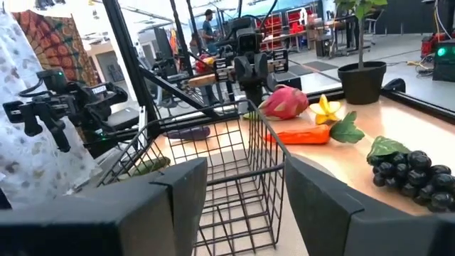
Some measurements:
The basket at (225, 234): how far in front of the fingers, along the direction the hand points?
15.2 cm or so.
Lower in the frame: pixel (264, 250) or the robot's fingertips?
Pixel (264, 250) is lower in the frame.
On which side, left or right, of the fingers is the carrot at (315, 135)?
Pretty sure it's right.
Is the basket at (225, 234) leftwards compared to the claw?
Yes
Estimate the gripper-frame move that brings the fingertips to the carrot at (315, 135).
Go 17.8 cm to the right, 13.3 cm down and 36.0 cm forward.
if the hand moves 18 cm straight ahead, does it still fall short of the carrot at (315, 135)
Yes
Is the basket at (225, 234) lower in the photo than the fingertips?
Yes.
